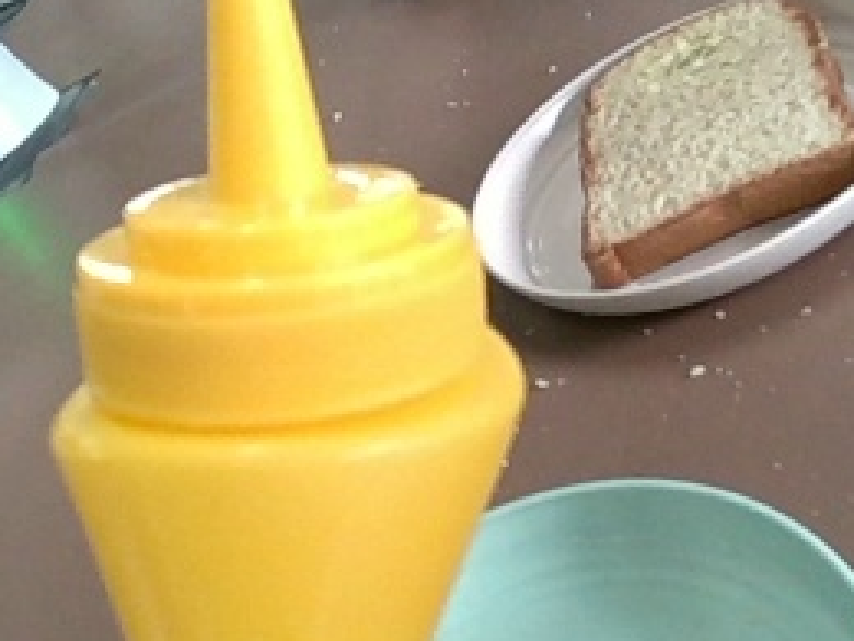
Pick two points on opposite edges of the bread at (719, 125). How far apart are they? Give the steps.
Physical size ≈ 10.8 cm
Edge pixels: (584, 183), (838, 75)
Size in pixels = √((838 − 584)² + (183 − 75)²) = 276 px
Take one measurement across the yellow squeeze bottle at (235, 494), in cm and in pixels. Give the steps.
Physical size ≈ 3.7 cm
Edge pixels: (53, 445), (462, 555)
Size in pixels = √((462 − 53)² + (555 − 445)²) = 424 px
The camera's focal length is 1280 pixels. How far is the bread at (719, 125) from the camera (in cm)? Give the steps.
Distance from the camera = focal length × physical size / size in pixels = 1280 × 10.8 / 276 = 50.1 cm
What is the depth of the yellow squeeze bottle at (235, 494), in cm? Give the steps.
Distance from the camera = focal length × physical size / size in pixels = 1280 × 3.7 / 424 = 11.2 cm
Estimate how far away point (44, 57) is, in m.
1.307
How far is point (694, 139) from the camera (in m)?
0.507
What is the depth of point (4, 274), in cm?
87.5
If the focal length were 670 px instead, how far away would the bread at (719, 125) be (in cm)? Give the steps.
Distance from the camera = focal length × physical size / size in pixels = 670 × 10.8 / 276 = 26.2 cm
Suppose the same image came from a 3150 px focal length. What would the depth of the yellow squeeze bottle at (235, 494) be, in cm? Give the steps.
Distance from the camera = focal length × physical size / size in pixels = 3150 × 3.7 / 424 = 27.5 cm
